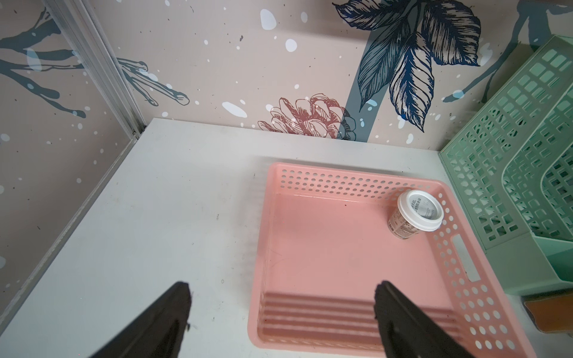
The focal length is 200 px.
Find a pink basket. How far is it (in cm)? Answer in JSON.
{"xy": [329, 250], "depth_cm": 37.0}
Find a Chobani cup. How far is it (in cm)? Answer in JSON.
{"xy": [418, 213], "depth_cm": 35.1}
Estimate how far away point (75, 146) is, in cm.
41.0
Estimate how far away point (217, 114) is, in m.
0.532
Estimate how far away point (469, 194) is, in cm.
42.8
